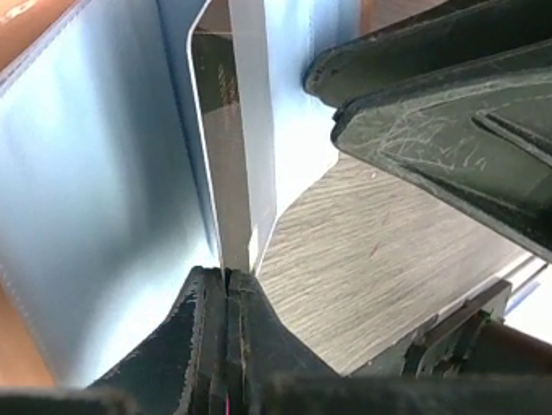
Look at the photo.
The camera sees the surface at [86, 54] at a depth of 116mm.
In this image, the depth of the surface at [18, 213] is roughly 112mm.
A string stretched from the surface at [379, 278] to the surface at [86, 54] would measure 220mm.
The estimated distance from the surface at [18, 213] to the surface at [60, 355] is 38mm.
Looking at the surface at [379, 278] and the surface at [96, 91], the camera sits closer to the surface at [96, 91].
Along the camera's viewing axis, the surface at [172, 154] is 149mm out.
